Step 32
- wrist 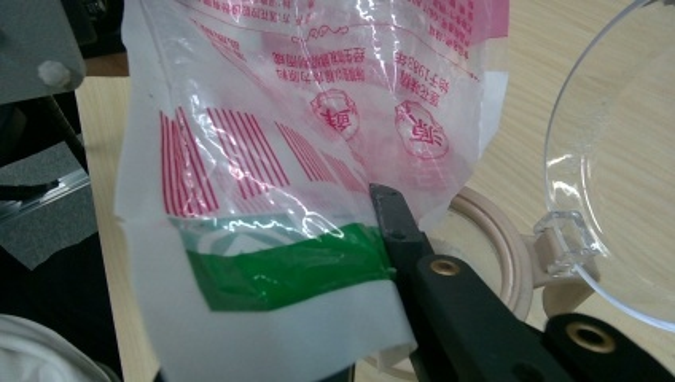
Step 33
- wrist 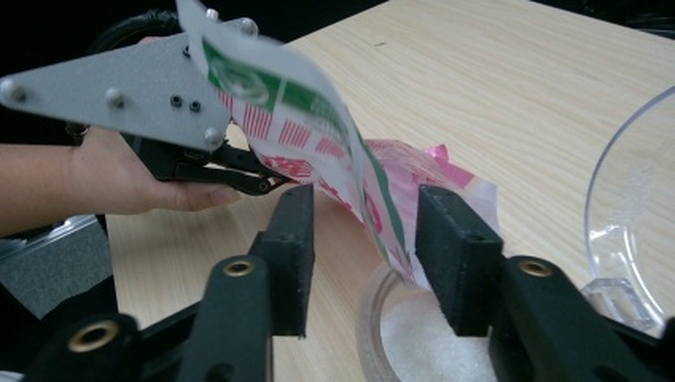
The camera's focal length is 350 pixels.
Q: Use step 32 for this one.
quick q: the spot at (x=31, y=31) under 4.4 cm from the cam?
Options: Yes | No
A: No
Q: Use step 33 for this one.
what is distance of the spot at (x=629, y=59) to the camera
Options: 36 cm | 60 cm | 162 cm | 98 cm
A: 36 cm
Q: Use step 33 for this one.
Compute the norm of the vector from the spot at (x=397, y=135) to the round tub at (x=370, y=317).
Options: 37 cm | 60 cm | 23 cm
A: 23 cm
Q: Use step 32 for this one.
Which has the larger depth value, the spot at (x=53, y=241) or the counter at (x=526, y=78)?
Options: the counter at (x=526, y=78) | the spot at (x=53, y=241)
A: the spot at (x=53, y=241)
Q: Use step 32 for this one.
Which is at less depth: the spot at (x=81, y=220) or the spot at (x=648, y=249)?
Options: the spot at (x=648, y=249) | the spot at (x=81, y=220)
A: the spot at (x=648, y=249)
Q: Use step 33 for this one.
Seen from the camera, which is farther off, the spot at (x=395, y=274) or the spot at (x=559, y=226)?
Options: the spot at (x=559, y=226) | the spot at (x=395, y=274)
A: the spot at (x=559, y=226)
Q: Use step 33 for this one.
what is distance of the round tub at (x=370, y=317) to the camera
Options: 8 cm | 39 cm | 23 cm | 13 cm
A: 13 cm
